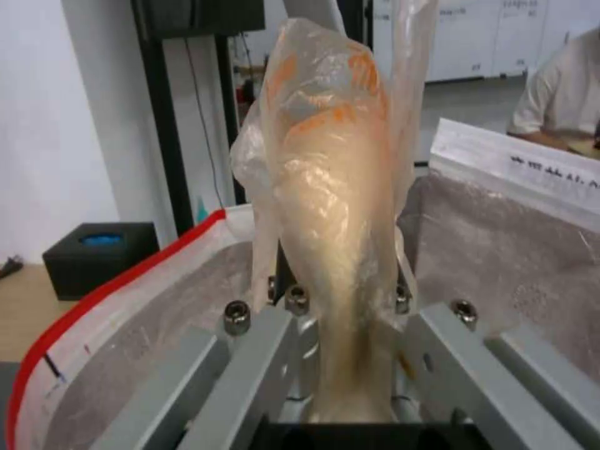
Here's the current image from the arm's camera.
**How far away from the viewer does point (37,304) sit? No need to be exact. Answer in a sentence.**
I'd say 28 inches.

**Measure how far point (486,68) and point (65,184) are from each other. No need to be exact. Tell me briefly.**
Estimated: 113 inches.

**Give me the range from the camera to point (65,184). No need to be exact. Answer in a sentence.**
It's roughly 29 inches from the lens.

